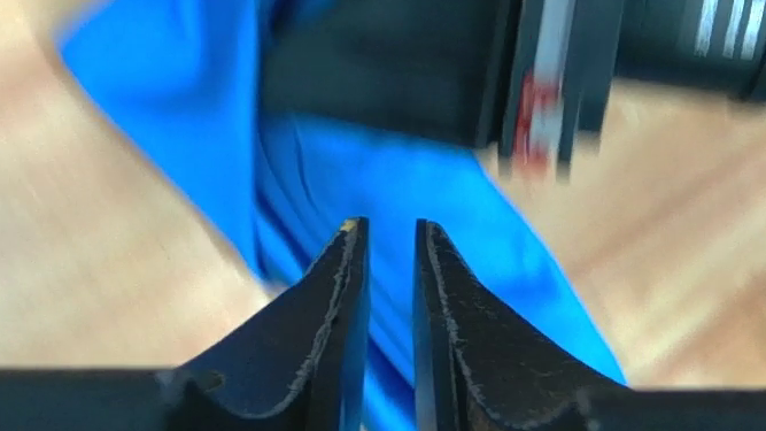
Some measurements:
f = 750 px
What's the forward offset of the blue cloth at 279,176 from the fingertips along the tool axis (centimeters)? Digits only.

6.4

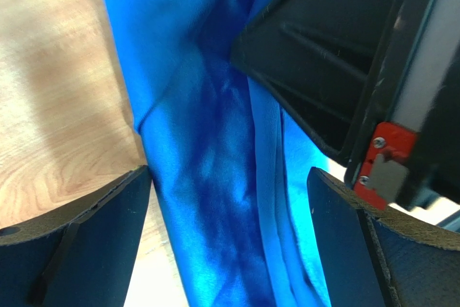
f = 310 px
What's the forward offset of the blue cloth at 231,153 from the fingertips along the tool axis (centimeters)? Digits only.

1.5

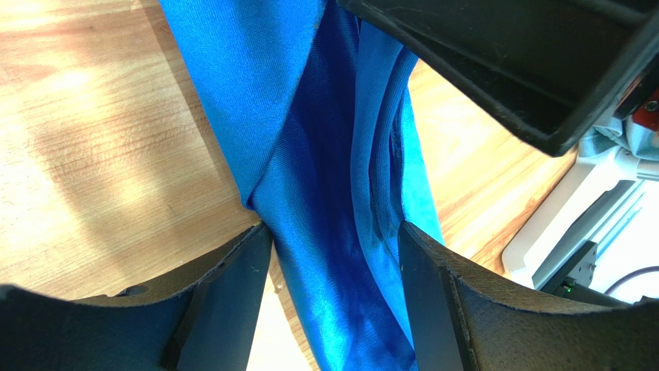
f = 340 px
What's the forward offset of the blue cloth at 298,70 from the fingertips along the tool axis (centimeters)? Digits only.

3.2

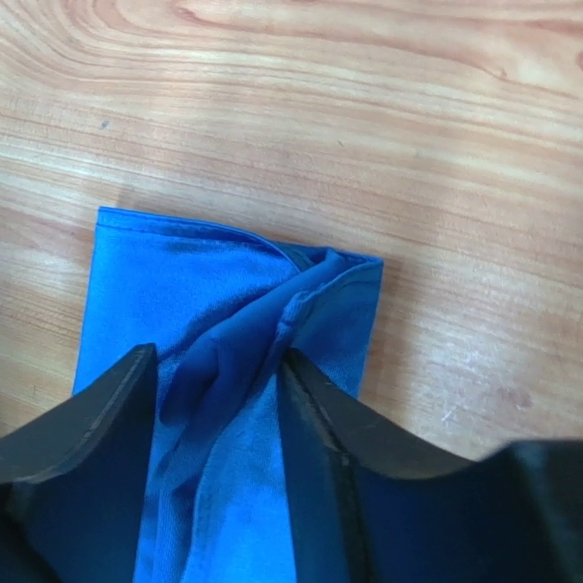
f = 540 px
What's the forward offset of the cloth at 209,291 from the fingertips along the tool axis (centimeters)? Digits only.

2.8

